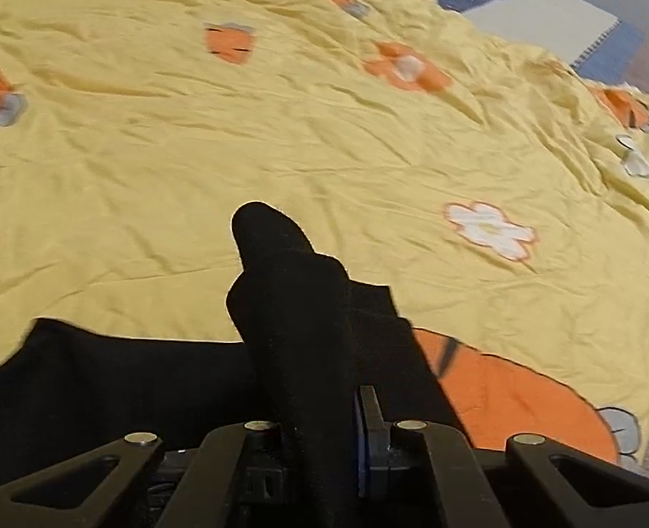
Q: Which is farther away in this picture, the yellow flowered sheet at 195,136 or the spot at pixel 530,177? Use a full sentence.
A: Of the yellow flowered sheet at 195,136 and the spot at pixel 530,177, the one sitting further away is the spot at pixel 530,177.
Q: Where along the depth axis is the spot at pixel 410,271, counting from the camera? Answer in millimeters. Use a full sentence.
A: Along the camera's viewing axis, the spot at pixel 410,271 is 332 mm out.
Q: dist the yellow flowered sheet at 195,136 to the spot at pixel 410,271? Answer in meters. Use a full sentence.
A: The 3D distance between the yellow flowered sheet at 195,136 and the spot at pixel 410,271 comes to 0.184 m.
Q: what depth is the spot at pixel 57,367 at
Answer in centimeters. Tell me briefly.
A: The depth of the spot at pixel 57,367 is 21.2 cm.
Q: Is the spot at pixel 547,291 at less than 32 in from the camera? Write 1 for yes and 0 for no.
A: 1
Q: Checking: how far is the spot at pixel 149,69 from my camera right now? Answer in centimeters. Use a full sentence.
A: From the viewpoint of this photo, the spot at pixel 149,69 is 43.6 cm away.
